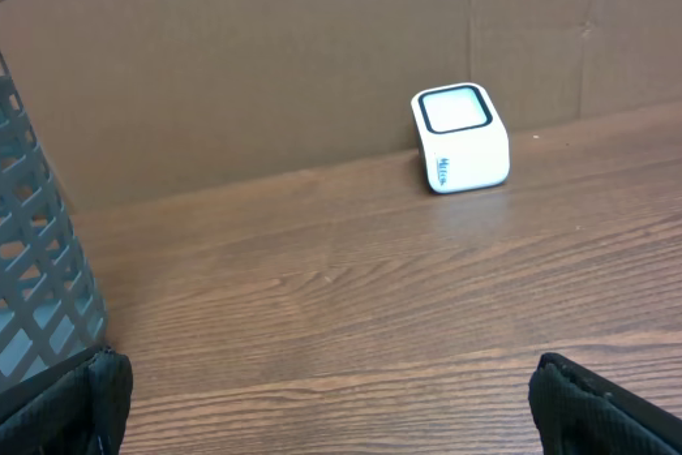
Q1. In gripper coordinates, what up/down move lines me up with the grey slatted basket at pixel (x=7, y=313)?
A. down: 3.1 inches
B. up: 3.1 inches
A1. A

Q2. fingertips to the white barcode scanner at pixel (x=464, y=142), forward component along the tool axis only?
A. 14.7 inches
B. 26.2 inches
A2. A

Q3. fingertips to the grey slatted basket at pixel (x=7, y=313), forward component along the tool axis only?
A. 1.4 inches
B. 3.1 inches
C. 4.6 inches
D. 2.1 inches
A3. C

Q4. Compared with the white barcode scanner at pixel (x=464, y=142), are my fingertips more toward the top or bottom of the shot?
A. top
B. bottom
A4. B

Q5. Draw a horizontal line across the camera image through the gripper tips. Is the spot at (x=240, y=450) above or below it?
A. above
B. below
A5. B

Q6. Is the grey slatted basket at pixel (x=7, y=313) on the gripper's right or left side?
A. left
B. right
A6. A

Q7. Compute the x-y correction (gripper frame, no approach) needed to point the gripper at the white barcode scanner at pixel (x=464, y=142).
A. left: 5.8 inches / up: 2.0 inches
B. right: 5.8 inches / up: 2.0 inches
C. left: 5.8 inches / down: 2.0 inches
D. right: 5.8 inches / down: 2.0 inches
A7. D

